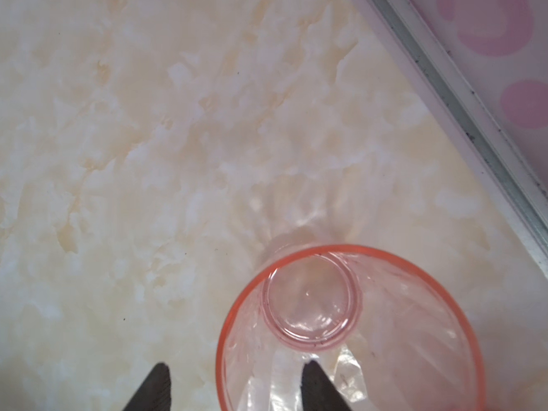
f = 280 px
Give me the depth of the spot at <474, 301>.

18.5 centimeters

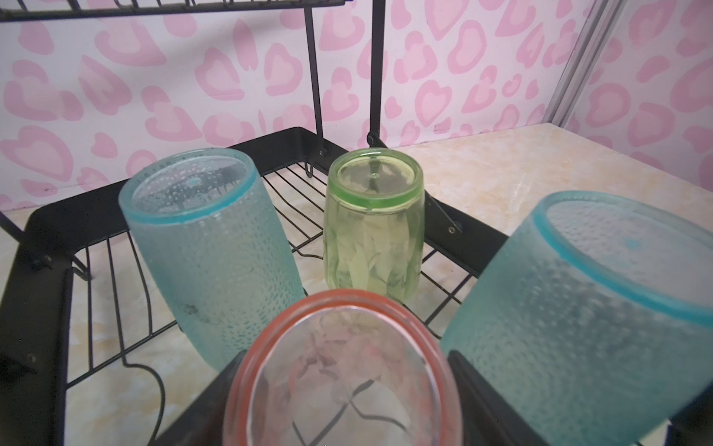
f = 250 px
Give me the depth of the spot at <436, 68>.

42.8 centimeters

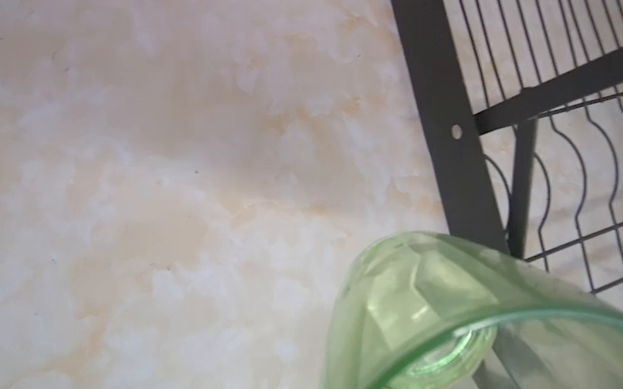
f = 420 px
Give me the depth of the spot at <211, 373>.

24.8 centimeters

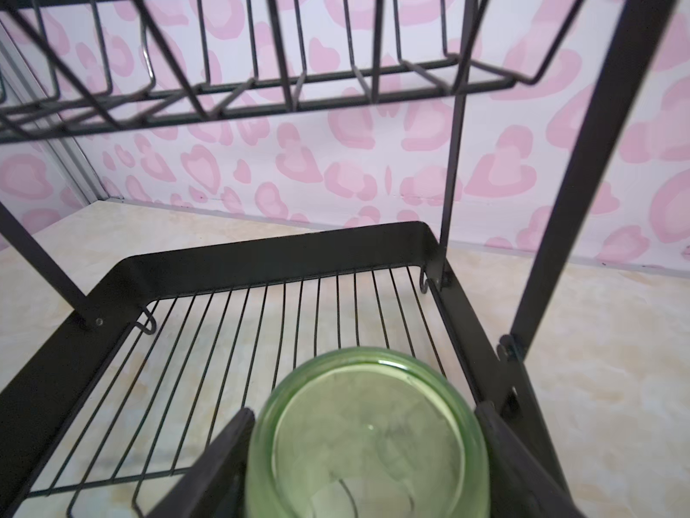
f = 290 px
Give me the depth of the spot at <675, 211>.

27.1 centimeters

